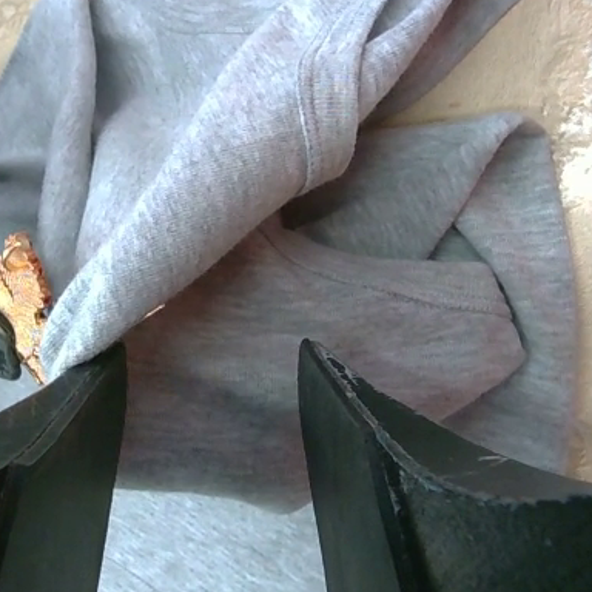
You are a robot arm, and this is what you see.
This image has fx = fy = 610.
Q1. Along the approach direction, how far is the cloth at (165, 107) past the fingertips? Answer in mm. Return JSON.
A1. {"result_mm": 129}

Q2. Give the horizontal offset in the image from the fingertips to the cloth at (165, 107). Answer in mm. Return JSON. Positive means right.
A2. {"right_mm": -18}

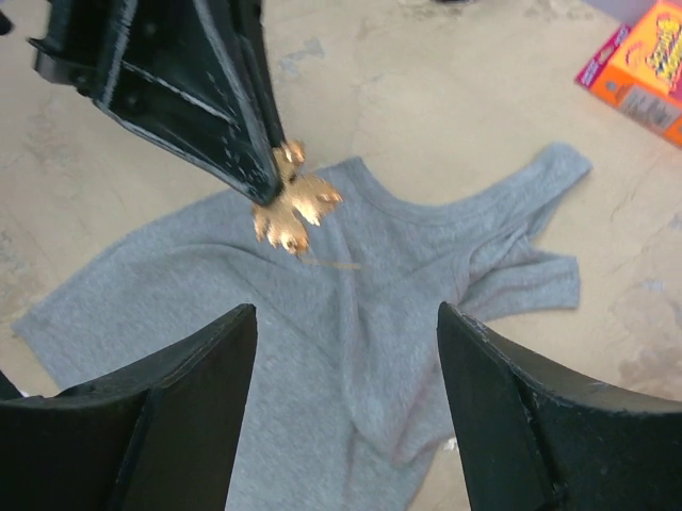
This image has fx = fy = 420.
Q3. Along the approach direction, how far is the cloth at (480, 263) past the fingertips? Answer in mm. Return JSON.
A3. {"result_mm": 152}

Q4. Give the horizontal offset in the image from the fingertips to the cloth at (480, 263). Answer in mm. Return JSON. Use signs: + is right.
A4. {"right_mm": 115}

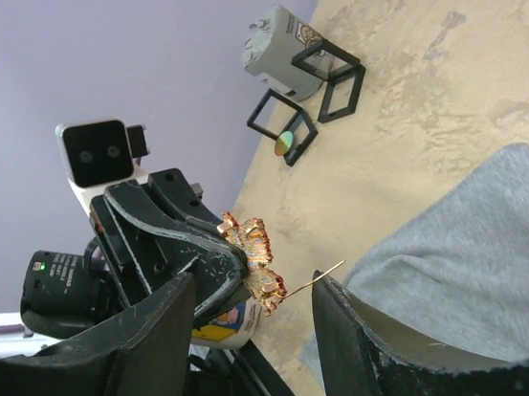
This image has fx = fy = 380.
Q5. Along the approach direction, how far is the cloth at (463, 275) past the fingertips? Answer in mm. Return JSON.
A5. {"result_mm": 85}

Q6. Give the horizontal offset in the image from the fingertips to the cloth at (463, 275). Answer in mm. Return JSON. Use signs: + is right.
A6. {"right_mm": 168}

